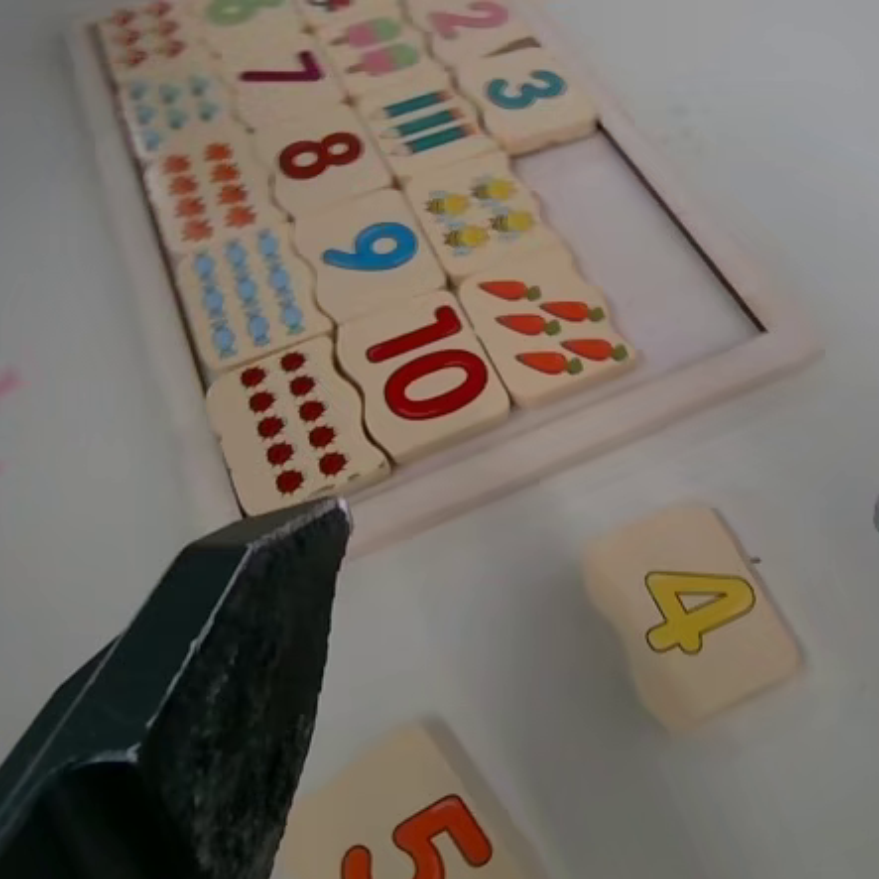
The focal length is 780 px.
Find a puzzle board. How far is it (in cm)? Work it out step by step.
Position in the image: (705, 328)
Edge pixels: (139, 313), (654, 159)
Apparent size = √((654 − 139)² + (313 − 159)²) = 538 px
Actual size ≈ 12.7 cm
Depth = focal length × actual size / apparent size = 780 × 12.7 / 538 = 18.4 cm
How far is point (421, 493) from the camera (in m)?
0.149
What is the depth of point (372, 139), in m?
0.195
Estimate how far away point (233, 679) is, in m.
0.066
